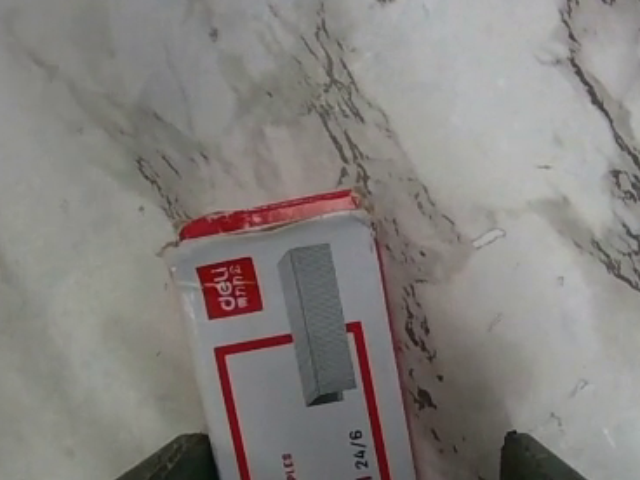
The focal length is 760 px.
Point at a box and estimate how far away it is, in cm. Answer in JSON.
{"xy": [273, 265], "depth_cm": 13.3}
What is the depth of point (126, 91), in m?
0.14
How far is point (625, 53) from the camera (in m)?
0.14
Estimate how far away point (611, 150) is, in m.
0.15
